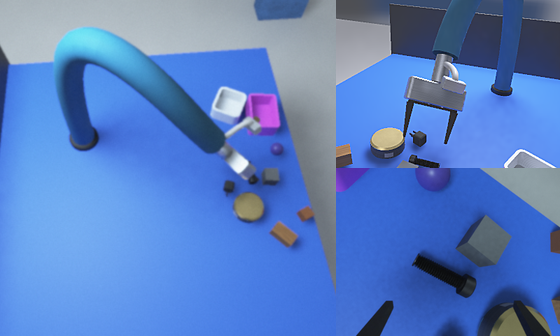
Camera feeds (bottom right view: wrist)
- Work out how far left or right the ball at <432, 178> is from the claw. Answer in cm. Roughly is fine. Number only. Positive means right.
= -2
- Work out how far left or right the block at <484, 242> is from the claw. Answer in cm. Roughly is fine. Number only. Count right as positive.
= +3
- How far to go forward till I'm level with the bolt at <447, 275>? Answer in cm. Roughly is fine. Number only.
= 5
- Question for the scene: gripper goes 3.1 centimeters ahead in its facing direction — is the block at <484, 242> still beyond it?
= yes
